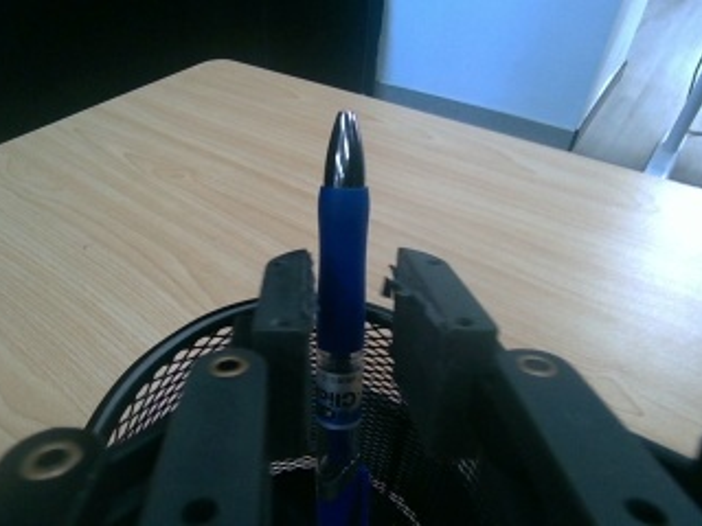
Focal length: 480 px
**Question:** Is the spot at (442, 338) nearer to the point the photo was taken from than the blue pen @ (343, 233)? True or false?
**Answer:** True.

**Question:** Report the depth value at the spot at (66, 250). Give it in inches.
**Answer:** 11.0 inches.

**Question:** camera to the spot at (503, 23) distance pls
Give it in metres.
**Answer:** 1.580 metres.

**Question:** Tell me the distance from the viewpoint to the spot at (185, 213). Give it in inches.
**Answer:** 12.3 inches.

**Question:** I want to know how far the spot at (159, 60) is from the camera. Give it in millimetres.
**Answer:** 1134 millimetres.

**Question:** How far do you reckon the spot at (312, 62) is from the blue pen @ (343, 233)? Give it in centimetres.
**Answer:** 155.7 centimetres.

